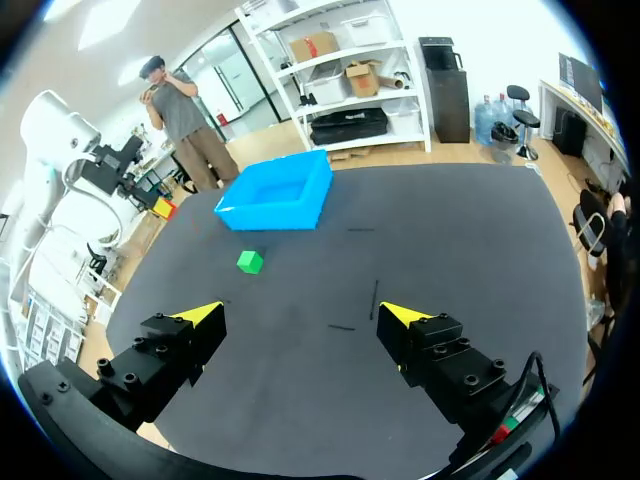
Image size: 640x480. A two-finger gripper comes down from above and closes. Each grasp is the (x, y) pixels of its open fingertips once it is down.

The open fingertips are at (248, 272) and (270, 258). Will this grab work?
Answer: No

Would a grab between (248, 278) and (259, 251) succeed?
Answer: Yes

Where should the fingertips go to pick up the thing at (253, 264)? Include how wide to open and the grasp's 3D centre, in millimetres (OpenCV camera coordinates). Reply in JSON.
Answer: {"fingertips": [[244, 282], [257, 248]], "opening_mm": 74, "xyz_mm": [-106, 58, 377]}

